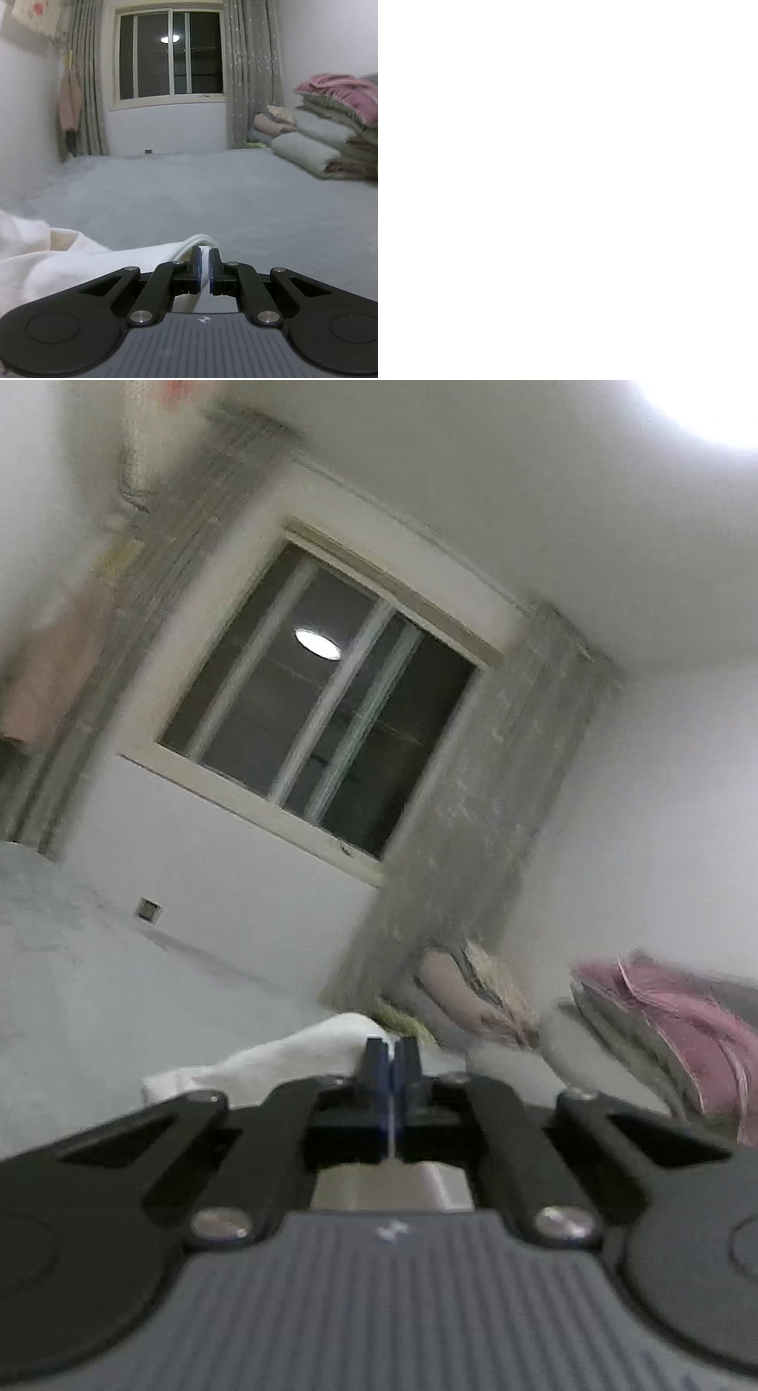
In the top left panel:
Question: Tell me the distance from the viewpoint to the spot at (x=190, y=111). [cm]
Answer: 242.4 cm

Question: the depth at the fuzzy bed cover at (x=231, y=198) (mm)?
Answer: 641 mm

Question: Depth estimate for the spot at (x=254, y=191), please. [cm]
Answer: 68.2 cm

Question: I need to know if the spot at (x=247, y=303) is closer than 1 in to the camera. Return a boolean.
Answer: false

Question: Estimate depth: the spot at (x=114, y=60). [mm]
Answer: 2213 mm

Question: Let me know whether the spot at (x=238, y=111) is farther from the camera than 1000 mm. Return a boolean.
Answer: true

